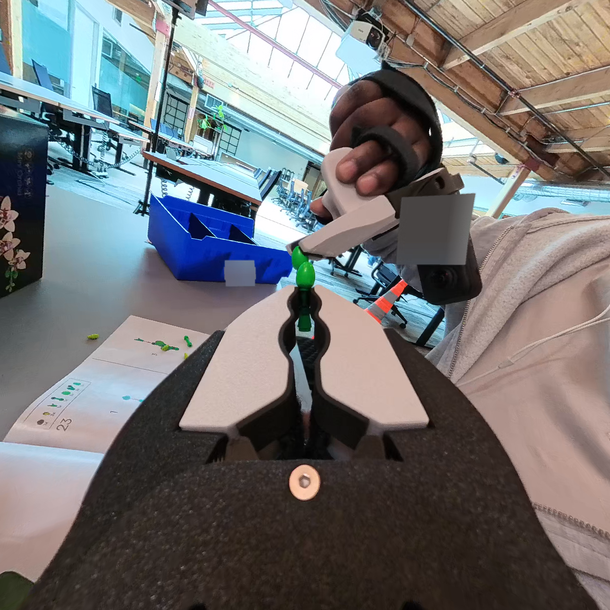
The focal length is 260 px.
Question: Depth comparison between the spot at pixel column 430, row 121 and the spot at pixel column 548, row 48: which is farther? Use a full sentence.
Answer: Of the spot at pixel column 430, row 121 and the spot at pixel column 548, row 48, the one with the larger depth is the spot at pixel column 548, row 48.

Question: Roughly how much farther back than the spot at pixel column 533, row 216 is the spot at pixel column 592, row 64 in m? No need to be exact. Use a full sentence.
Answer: The camera's distance to the spot at pixel column 592, row 64 is greater than its distance to the spot at pixel column 533, row 216 by 2.6 meters.

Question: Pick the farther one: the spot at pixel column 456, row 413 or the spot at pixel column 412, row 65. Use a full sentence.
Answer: Of the spot at pixel column 456, row 413 and the spot at pixel column 412, row 65, the more distant from the viewpoint is the spot at pixel column 412, row 65.

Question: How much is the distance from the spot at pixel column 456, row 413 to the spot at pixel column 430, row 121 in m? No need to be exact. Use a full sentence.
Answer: A string stretched from the spot at pixel column 456, row 413 to the spot at pixel column 430, row 121 would measure 0.2 meters.

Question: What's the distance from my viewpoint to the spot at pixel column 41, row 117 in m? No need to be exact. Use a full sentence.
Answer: The image puts the spot at pixel column 41, row 117 at a depth of 2.7 meters.

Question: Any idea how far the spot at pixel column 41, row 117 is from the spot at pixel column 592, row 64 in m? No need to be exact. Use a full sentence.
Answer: The 3D distance between the spot at pixel column 41, row 117 and the spot at pixel column 592, row 64 comes to 6.0 meters.

